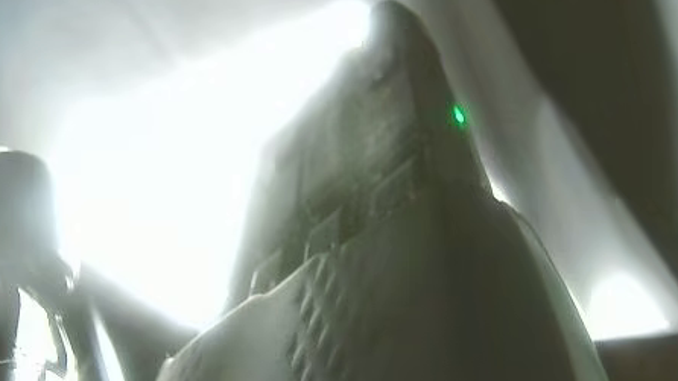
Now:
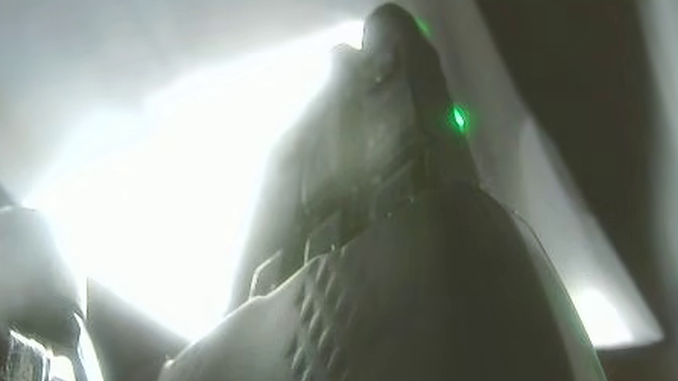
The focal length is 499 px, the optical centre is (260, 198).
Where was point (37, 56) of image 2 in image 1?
[38, 58]
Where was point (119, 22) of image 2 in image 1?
[114, 17]
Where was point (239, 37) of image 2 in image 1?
[233, 24]
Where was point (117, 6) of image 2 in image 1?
[112, 1]
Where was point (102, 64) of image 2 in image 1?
[101, 61]
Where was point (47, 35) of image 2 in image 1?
[47, 35]
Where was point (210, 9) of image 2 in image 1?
out of view
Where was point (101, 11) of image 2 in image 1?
[96, 7]
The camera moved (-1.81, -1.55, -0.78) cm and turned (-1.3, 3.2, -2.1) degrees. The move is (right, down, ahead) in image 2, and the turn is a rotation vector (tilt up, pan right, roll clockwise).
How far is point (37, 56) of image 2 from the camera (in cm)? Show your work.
Same point in image 1: (38, 58)
Lens distortion: small
Corrected for the turn = (38, 58) rotated by (1.3, -3.2, 2.1) degrees = (8, 33)
Shift in x = 8 - 37 = -29 px
Pixels from centre = 8 - 260 = -252 px
Depth = (focal length * move right - pixels from centre * move ahead) / shift = (499 * (-1.81) - (-252) * (-0.78)) / (-29) = (-903.19 - 196.56) / (-29) = -1099.75 / (-29) = 37.9 cm
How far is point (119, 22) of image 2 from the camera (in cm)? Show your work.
Same point in image 1: (114, 17)
Lens distortion: small
Corrected for the turn = (114, 17) rotated by (1.3, -3.2, 2.1) degrees = (89, -5)
Shift in x = 89 - 119 = -30 px
Pixels from centre = 89 - 260 = -171 px
Depth = (focal length * move right - pixels from centre * move ahead) / shift = (499 * (-1.81) - (-171) * (-0.78)) / (-30) = (-903.19 - 133.38) / (-30) = -1036.57 / (-30) = 34.6 cm
